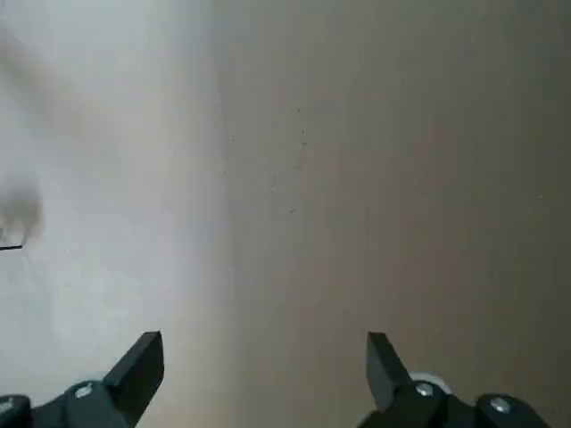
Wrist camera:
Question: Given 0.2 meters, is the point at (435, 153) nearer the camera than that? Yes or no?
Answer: No.

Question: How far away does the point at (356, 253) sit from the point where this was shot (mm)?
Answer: 595 millimeters.

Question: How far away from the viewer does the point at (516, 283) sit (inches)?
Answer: 23.2 inches.

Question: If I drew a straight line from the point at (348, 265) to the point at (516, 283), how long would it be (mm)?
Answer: 289 millimeters.

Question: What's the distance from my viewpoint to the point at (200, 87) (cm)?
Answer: 57.9 centimeters.

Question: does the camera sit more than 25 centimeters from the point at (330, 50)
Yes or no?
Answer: Yes.

